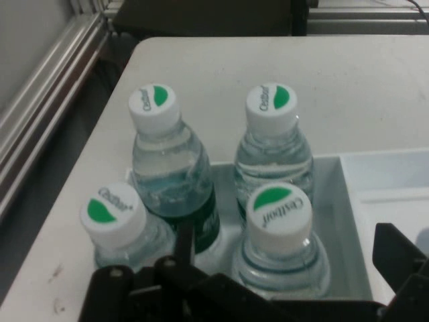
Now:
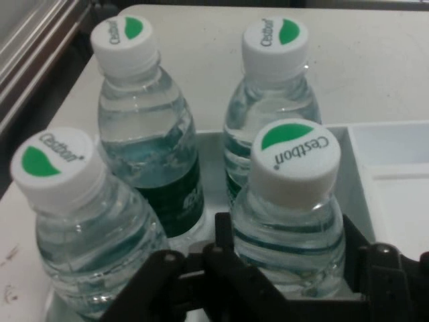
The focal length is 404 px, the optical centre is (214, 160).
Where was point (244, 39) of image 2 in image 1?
[247, 103]
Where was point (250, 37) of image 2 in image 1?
[251, 102]
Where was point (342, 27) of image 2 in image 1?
[339, 54]
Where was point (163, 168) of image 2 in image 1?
[186, 199]
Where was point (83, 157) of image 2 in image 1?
[132, 207]
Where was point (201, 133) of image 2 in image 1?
[215, 164]
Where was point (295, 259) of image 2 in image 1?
[291, 277]
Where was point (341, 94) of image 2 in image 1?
[339, 118]
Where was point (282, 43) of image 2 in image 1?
[276, 107]
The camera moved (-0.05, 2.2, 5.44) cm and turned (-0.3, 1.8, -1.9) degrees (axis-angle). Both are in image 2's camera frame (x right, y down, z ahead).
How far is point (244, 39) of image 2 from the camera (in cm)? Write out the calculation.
In image 1: (247, 103)
Lens distortion: small
Without the rotation = (247, 103) rotated by (0.3, -1.8, 1.9) degrees = (236, 102)
Disparity in y = 102 - 39 = 63 px
Pixels from centre = 102 - 160 = -58 px
Depth = (focal length * move down - pixels from centre * move ahead) / disparity = (404 * 2.2 - (-58) * 5.44) / 63 = (888.8 - (-315.52)) / 63 = 1204.32 / 63 = 19.1 cm
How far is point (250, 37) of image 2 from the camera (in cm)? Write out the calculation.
In image 1: (251, 102)
Lens distortion: small
Without the rotation = (251, 102) rotated by (0.3, -1.8, 1.9) degrees = (240, 101)
Disparity in y = 101 - 37 = 64 px
Pixels from centre = 101 - 160 = -59 px
Depth = (focal length * move down - pixels from centre * move ahead) / disparity = (404 * 2.2 - (-59) * 5.44) / 64 = (888.8 - (-320.96)) / 64 = 1209.76 / 64 = 18.9 cm
